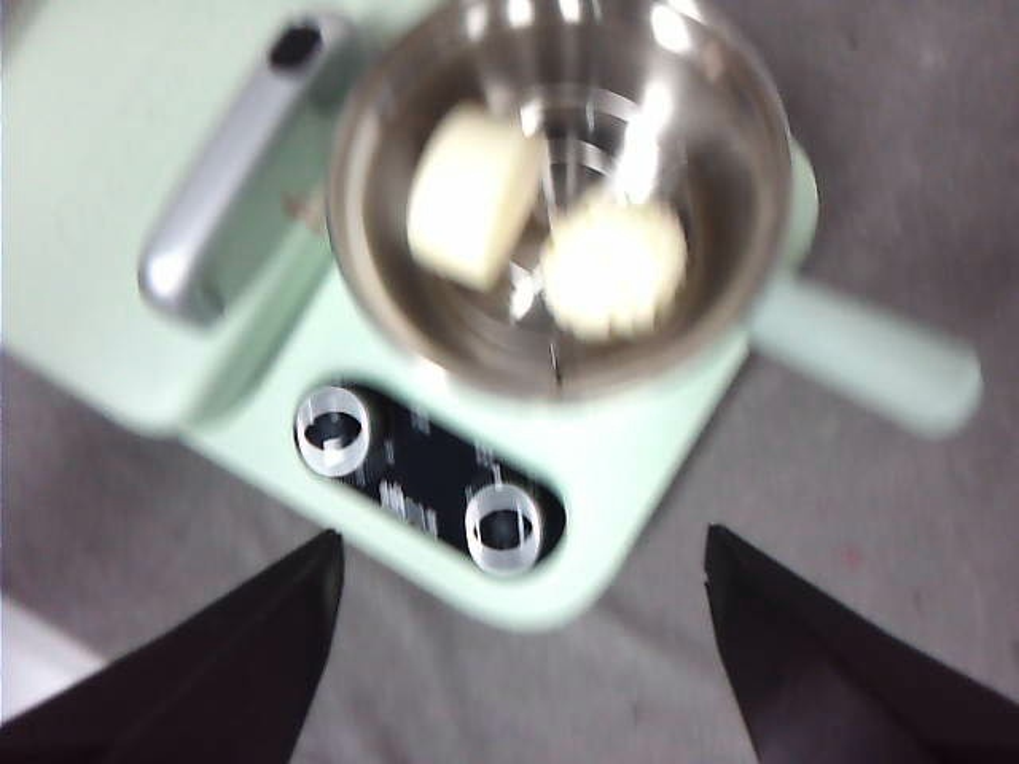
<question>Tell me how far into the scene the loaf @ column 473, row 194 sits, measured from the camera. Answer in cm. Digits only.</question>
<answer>26.0</answer>
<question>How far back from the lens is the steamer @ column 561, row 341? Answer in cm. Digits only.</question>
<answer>26.3</answer>
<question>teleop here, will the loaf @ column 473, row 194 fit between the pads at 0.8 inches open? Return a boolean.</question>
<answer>False</answer>
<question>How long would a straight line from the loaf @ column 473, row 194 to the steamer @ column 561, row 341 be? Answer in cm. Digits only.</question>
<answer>6.2</answer>
